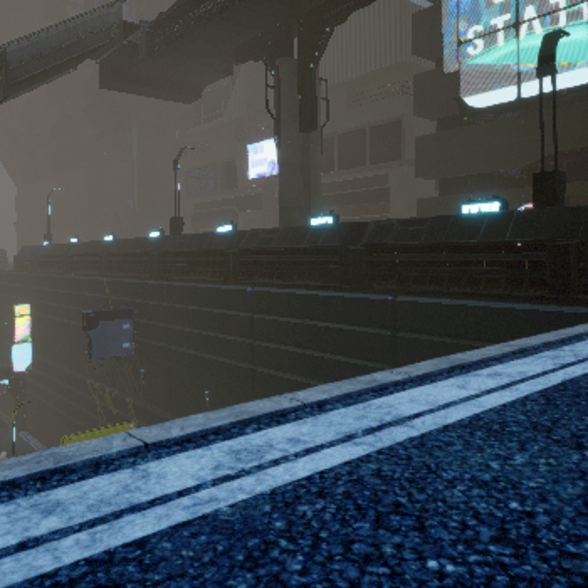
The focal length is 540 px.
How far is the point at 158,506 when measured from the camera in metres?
2.33

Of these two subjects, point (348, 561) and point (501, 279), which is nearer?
point (348, 561)

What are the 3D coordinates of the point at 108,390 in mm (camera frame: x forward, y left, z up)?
(28572, 10130, -5156)

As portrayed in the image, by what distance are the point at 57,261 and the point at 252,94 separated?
19.8m

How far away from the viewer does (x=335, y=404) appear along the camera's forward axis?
404 cm

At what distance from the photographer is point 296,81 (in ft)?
71.7

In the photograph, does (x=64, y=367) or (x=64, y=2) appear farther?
(x=64, y=2)

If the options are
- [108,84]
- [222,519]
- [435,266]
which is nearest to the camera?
[222,519]

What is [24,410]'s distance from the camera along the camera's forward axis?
39.1m

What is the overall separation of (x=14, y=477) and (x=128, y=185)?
58770mm

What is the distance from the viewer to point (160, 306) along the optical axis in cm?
2398

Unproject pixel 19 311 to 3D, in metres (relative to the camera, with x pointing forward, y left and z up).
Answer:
(36.21, 19.56, -1.24)

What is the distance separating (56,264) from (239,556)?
1450 inches

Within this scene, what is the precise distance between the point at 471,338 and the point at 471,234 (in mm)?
2589

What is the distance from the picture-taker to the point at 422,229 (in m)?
15.2

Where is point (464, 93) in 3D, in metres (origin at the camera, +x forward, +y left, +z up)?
(24.19, -7.39, 8.96)

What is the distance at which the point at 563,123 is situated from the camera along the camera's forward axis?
2185 cm

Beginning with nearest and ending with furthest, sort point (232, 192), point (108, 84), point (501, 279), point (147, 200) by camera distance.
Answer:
point (501, 279)
point (108, 84)
point (232, 192)
point (147, 200)

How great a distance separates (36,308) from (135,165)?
77.8ft

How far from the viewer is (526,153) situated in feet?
75.2

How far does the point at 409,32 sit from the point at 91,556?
35.0m

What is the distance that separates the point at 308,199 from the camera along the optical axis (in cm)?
2279

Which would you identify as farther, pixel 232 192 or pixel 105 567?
pixel 232 192
